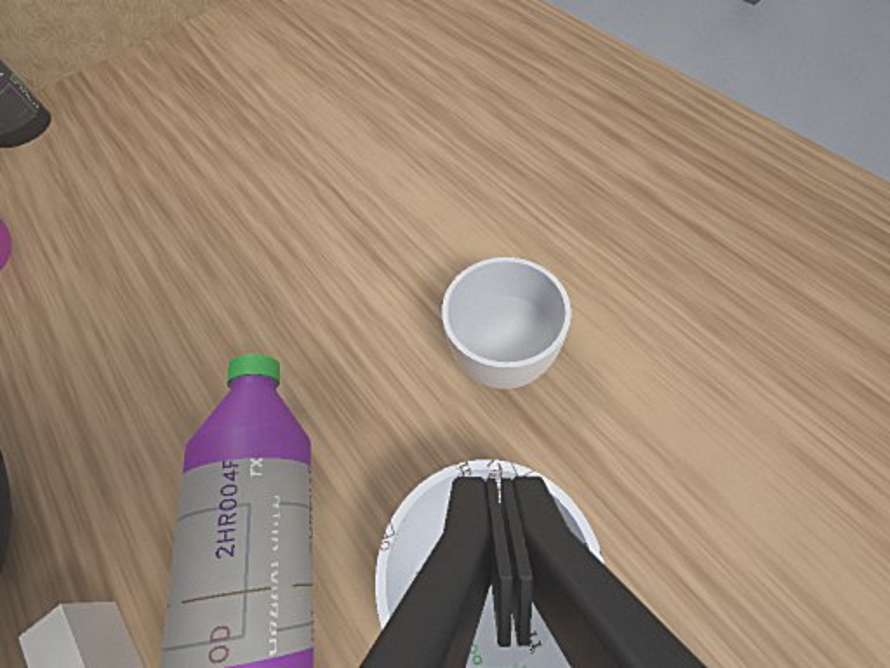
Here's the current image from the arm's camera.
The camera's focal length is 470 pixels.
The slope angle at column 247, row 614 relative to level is 28 degrees.
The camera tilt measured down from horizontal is 62 degrees.
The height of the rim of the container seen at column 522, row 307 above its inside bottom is 3.7 cm.
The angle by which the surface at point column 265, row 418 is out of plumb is 43 degrees.
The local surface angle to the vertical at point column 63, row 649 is 89 degrees.
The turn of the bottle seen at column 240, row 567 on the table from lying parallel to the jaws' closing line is 82 degrees.
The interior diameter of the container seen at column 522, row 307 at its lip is 7.2 cm.
